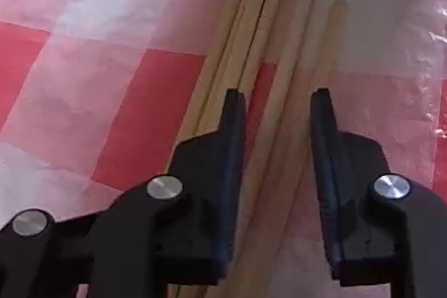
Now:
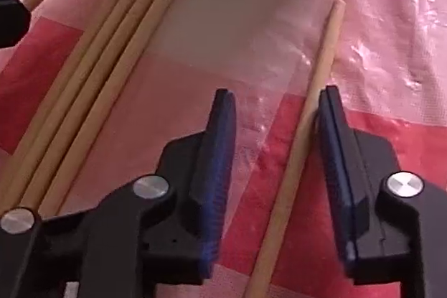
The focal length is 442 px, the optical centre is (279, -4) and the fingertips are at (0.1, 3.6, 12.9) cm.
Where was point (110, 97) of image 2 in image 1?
[274, 115]
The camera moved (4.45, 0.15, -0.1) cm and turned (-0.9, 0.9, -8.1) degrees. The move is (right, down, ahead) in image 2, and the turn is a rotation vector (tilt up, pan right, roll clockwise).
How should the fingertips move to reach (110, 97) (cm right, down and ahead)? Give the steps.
In image 1: (274, 115)
Lens distortion: too large to triangulate
Depth by eye: about 13.8 cm
Right of the camera: about -5.7 cm
Down from the camera: about 3.4 cm
From the fingertips = (right, down, depth) - fingertips = (-5.7, 3.4, 13.8) - (0.1, 3.6, 12.9) = (-5.8, -0.2, 0.9) cm
Between the fingers? no
